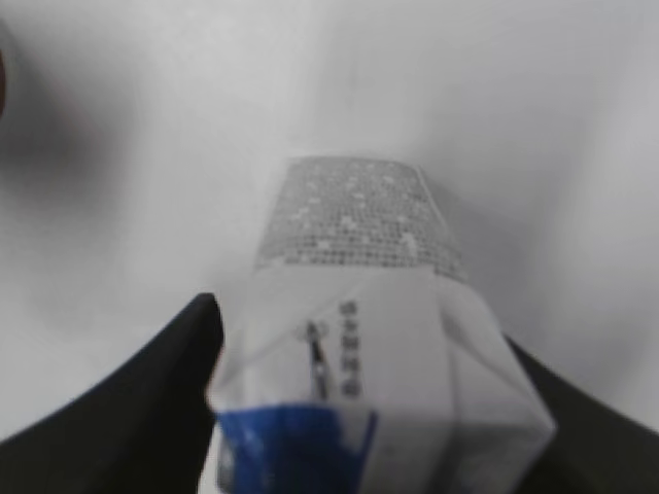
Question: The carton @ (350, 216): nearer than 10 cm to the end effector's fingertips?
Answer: yes

